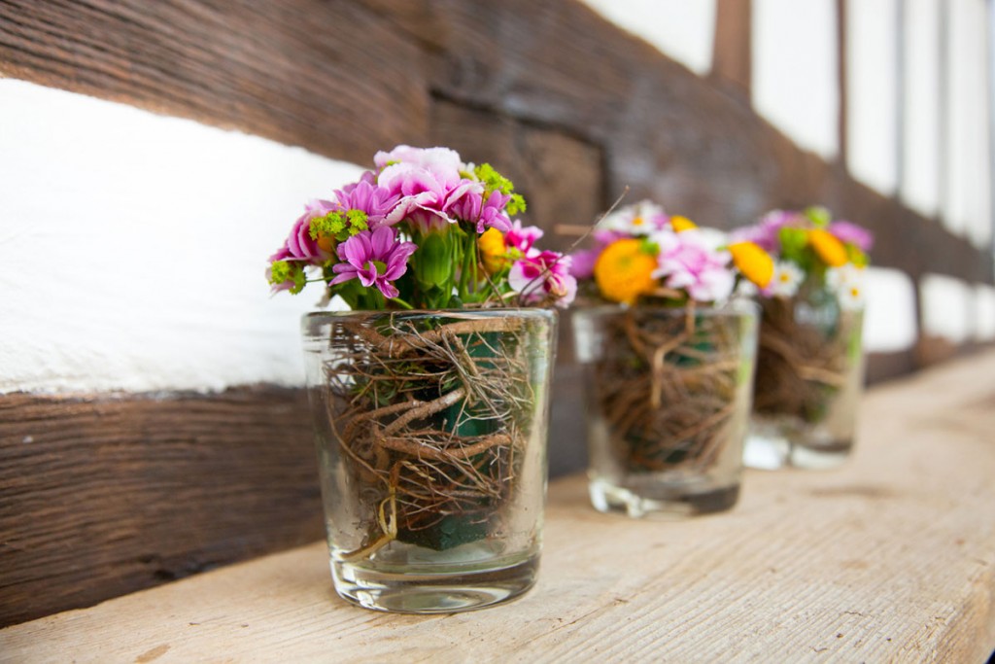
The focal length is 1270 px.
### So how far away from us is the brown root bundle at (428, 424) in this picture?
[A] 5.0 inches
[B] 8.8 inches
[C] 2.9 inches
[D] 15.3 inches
[D]

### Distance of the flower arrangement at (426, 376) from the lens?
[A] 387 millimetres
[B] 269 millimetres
[A]

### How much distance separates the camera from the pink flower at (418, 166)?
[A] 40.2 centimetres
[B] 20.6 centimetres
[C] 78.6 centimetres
[A]

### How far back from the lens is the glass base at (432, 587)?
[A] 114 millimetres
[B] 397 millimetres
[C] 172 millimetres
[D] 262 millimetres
[B]

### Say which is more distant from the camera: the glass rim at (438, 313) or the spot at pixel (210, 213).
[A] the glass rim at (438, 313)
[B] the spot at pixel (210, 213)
[B]

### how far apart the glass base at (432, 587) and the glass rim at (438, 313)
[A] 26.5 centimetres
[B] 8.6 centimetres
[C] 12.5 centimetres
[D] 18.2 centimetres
[B]

